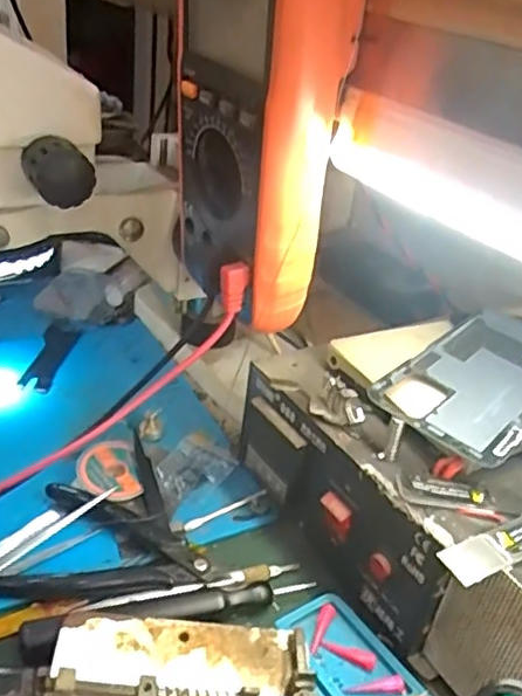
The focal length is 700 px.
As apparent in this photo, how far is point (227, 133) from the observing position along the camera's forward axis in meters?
0.315

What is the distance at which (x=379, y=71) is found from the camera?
0.299 meters

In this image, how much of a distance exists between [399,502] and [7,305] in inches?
16.40

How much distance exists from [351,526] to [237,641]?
0.260 ft

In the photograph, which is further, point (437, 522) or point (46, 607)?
point (46, 607)

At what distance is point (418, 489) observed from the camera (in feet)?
1.075

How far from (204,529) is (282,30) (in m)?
0.275

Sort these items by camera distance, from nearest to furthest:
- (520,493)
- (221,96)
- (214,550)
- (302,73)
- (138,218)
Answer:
(302,73), (221,96), (520,493), (214,550), (138,218)

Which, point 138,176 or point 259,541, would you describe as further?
point 138,176

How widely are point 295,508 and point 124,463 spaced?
0.111 meters

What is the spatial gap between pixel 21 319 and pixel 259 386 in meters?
0.260

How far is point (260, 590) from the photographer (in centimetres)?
36.8

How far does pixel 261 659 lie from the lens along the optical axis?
33.4 cm

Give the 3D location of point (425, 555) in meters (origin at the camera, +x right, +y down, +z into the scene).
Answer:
(0.075, 0.094, 0.320)

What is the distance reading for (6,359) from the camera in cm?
53.6

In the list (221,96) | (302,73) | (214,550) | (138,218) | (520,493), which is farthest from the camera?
(138,218)

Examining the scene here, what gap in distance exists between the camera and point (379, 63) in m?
0.298

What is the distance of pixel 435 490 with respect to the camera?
1.081ft

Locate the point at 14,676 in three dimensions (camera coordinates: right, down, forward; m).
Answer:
(-0.112, 0.150, 0.321)

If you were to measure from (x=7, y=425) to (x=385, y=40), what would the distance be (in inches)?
13.64

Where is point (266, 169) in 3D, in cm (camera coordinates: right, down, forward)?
(0.2, -7.6, 29.7)

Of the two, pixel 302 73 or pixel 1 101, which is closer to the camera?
pixel 302 73

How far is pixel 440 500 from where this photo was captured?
1.071 ft
